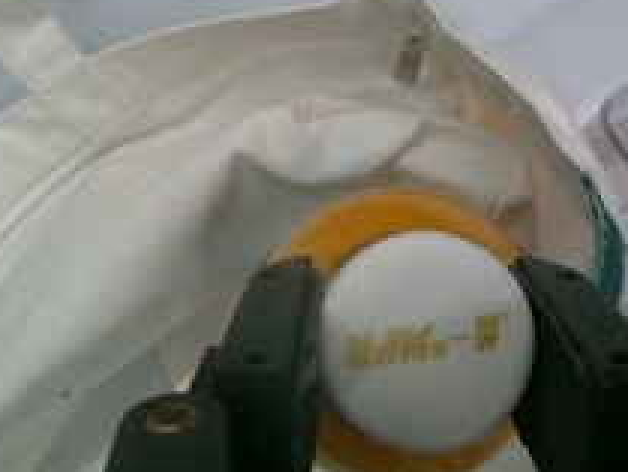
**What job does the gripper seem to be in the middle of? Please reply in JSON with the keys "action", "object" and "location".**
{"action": "moving into or out of a bag", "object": "bottle", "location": "white cloth bag"}

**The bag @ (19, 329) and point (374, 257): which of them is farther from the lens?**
the bag @ (19, 329)

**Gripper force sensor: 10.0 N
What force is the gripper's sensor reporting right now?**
The gripper's force sensor is reporting 10.0 N.

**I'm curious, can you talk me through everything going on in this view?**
Two dark gripper jaws are closed around a round white cap with gold lettering, and the orange container beneath it shows around the edges. Behind it is an open, creamy white cloth bag with creased fabric, a strap at the upper left and a bit of green along its right side.

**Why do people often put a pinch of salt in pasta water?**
To season the pasta

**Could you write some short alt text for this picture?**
A dark gripper holds an orange bottle by its white lid over an open pale fabric bag.

